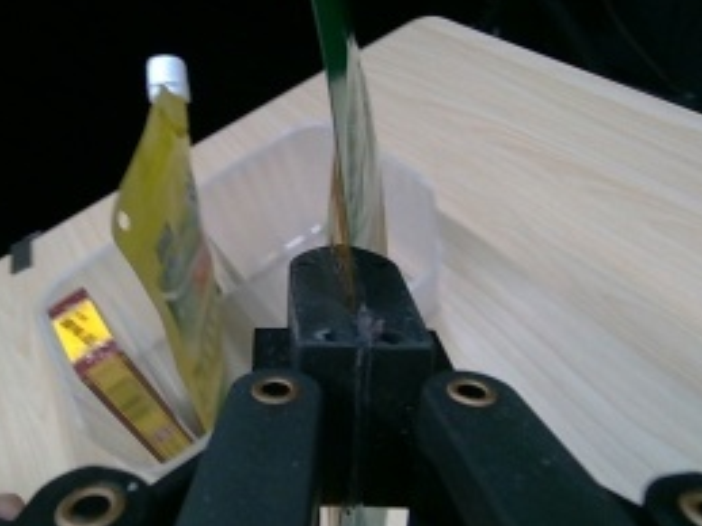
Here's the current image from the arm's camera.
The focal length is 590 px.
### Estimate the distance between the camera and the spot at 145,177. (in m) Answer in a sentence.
The distance from the camera to the spot at 145,177 is 0.236 m.

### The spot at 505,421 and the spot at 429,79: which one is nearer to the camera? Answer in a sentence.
Of the spot at 505,421 and the spot at 429,79, the lower depth value goes to the spot at 505,421.

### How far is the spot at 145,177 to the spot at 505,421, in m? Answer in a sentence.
The distance of the spot at 145,177 from the spot at 505,421 is about 0.203 m.

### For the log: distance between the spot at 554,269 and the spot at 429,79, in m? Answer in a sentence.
The actual distance between the spot at 554,269 and the spot at 429,79 is close to 0.266 m.

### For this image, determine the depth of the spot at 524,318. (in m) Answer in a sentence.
From where the picture was taken, the spot at 524,318 is about 0.387 m away.

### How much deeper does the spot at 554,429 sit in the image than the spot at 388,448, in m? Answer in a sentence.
The depth of the spot at 554,429 exceeds that of the spot at 388,448 by 0.256 m.

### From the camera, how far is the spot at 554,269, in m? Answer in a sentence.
The spot at 554,269 is at a depth of 0.408 m.

